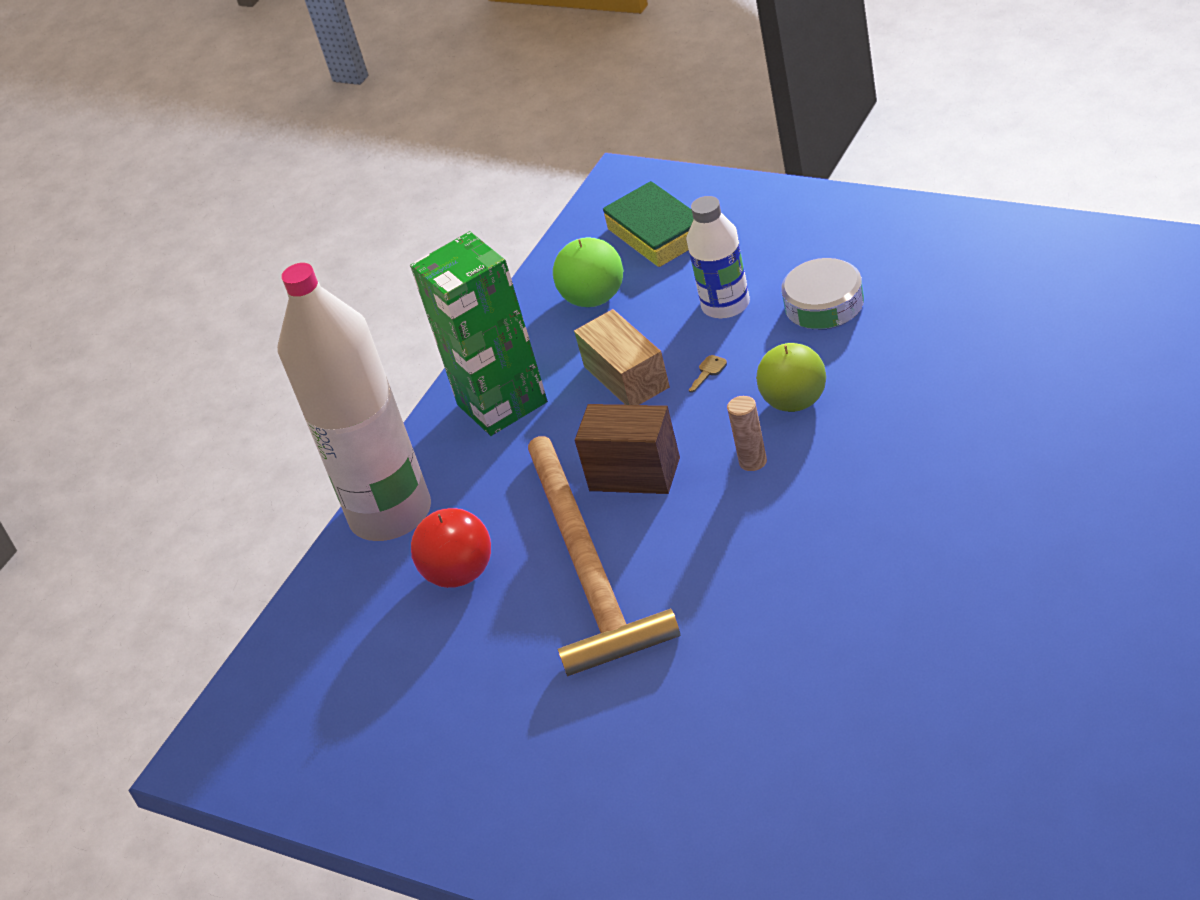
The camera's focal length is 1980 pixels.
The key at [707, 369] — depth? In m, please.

2.07 metres

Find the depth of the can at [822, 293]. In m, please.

2.08 metres

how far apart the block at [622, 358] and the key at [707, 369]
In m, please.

0.10 metres

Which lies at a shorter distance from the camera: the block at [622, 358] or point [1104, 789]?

Point [1104, 789]

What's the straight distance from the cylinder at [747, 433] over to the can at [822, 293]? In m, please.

0.23 metres

